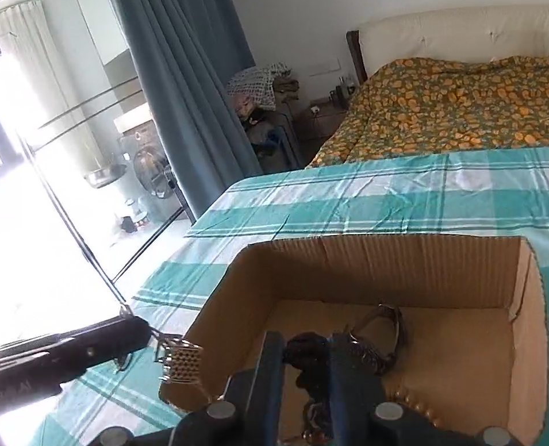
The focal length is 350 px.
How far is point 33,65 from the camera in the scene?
2284 millimetres

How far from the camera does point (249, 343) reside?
380mm

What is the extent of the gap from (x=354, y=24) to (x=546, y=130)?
4.935 feet

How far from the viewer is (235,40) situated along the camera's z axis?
2.478 meters

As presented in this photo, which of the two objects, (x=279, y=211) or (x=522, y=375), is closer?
(x=522, y=375)

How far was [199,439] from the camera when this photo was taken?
65 mm

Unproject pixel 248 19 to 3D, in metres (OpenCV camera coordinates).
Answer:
(-0.227, -1.581, 2.410)

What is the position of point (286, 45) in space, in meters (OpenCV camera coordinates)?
(0.069, -1.342, 2.422)

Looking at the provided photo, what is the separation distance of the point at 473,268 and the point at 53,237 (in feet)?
9.441

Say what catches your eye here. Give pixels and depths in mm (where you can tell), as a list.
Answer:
- dark watch [384,334]: 327 mm
- dark beaded cord [309,367]

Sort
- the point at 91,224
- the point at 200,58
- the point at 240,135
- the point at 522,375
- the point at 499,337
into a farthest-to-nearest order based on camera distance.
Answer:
the point at 91,224 → the point at 240,135 → the point at 200,58 → the point at 499,337 → the point at 522,375

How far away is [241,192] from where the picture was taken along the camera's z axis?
2.631 feet

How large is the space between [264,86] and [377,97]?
789 millimetres

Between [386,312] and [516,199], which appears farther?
[516,199]

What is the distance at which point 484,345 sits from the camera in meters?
0.268

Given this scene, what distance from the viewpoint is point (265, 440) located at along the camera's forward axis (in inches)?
2.71

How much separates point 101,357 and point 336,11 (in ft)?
8.315

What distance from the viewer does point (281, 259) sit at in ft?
1.261
